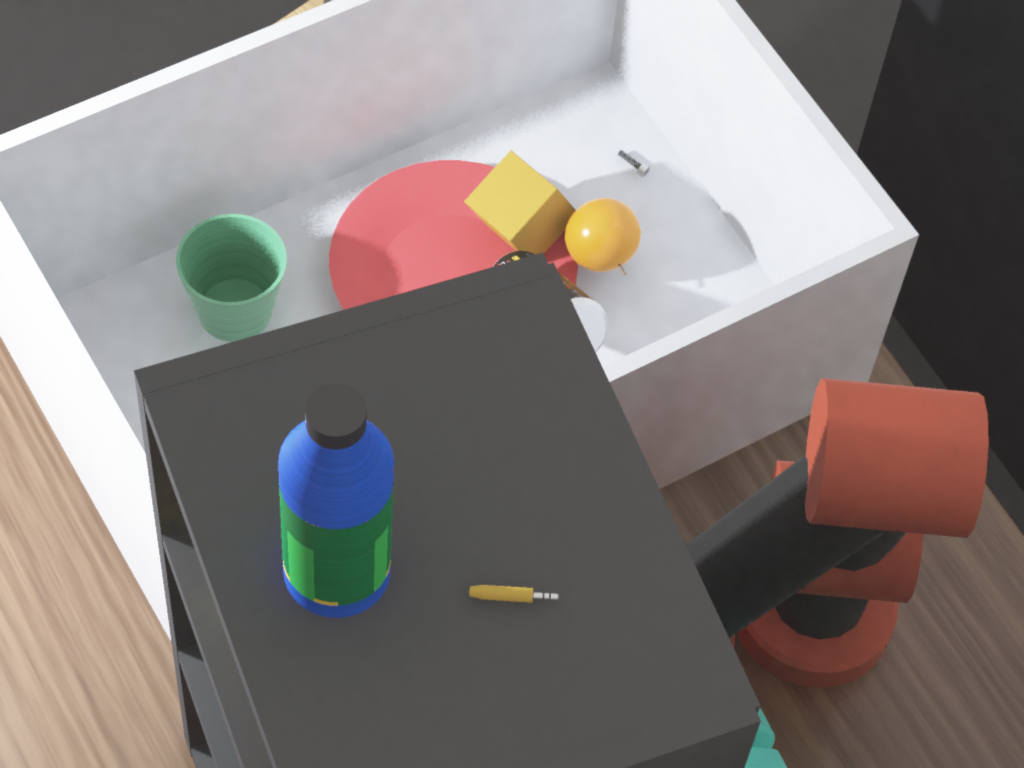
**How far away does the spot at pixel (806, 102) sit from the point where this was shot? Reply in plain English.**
It's about 1.93 metres away.

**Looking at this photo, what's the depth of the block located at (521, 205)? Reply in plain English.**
2.04 metres, roughly.

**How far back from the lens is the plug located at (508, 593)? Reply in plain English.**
1.35 metres.

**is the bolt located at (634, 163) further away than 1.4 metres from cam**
Yes

